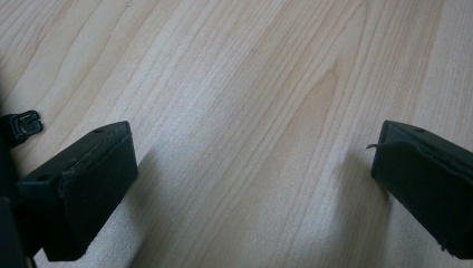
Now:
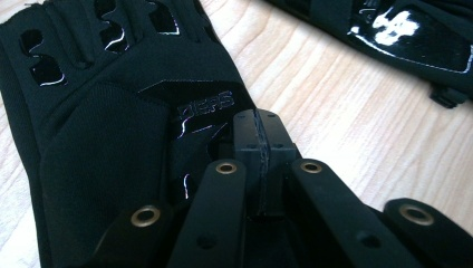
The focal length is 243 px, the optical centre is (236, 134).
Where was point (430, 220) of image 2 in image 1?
on the gripper
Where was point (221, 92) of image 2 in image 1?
out of view
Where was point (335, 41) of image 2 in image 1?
out of view
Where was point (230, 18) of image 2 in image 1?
out of view
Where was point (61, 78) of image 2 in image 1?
out of view
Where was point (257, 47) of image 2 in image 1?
out of view
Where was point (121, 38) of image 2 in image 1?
out of view
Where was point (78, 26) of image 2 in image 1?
out of view
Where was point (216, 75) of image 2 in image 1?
out of view
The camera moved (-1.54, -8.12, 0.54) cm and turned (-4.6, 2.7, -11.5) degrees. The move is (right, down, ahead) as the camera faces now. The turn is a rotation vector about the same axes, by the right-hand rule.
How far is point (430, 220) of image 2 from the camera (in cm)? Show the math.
Same point in image 1: it moves with the camera, so can't triangulate
Estimated depth ≈ 5.7 cm
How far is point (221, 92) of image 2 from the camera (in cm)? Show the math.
Same point in image 1: out of view, so can't triangulate
Estimated depth ≈ 11.0 cm
